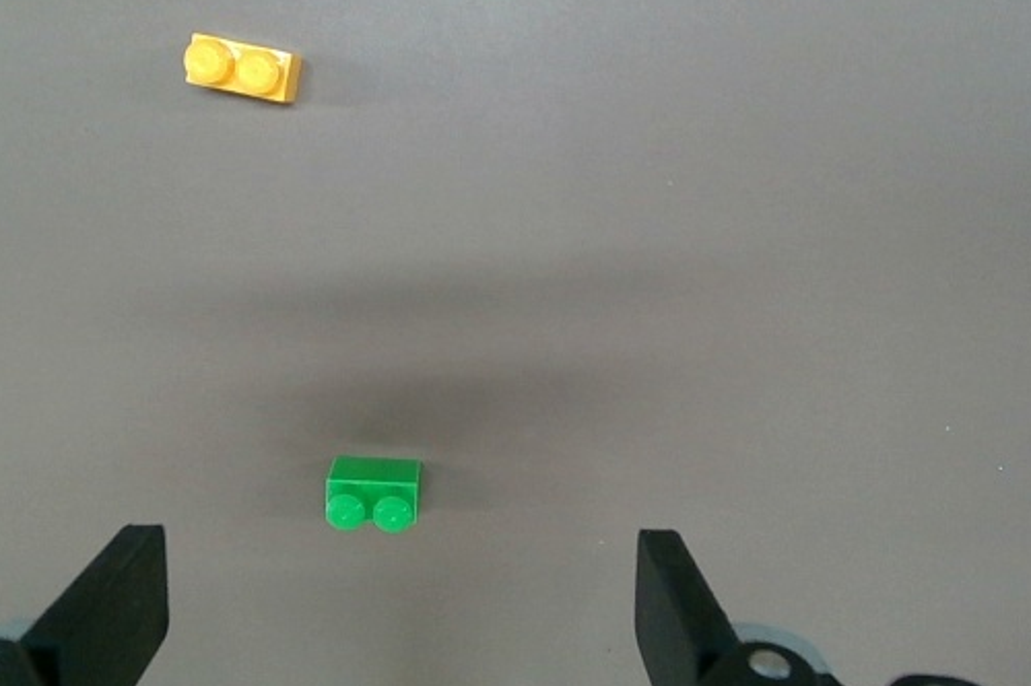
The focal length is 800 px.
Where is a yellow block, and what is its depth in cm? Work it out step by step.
Location: (217, 62)
Opposite edges: (184, 56), (297, 80)
Size in the image = sqrt((297 - 184)^2 + (80 - 56)^2) = 116 px
True size ≈ 6.9 cm
Depth = focal length * true size / size in the image = 800 * 6.9 / 116 = 47.6 cm
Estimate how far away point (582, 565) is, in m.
0.601
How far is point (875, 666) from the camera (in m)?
0.620
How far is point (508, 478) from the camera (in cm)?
58.8
